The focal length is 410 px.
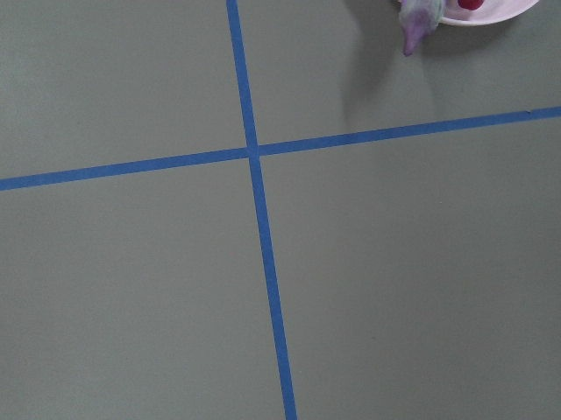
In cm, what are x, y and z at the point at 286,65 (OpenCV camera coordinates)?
(0.5, -13.4, 37.1)

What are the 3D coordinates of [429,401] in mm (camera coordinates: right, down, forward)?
(133, 170, 363)

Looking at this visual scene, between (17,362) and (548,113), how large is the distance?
52.5 cm

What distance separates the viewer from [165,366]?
348 mm

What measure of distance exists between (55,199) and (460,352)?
0.382m

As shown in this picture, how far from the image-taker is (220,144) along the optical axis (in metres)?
0.362

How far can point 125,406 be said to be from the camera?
13.54 inches

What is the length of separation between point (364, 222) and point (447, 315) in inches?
4.45

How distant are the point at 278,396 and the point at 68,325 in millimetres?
189

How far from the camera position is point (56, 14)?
1.180 feet

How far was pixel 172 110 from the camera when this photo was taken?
0.361 meters

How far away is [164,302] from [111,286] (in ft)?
0.153

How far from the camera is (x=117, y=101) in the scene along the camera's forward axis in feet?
1.175

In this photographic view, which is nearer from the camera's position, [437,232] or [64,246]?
[64,246]

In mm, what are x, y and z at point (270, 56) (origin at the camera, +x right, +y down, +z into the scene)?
(-9, -142, 370)

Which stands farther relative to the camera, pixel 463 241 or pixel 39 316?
pixel 463 241

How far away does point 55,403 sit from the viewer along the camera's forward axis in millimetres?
340

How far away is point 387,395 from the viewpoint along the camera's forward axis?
0.361 metres

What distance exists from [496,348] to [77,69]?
45.1 centimetres

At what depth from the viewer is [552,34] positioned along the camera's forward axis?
390 millimetres
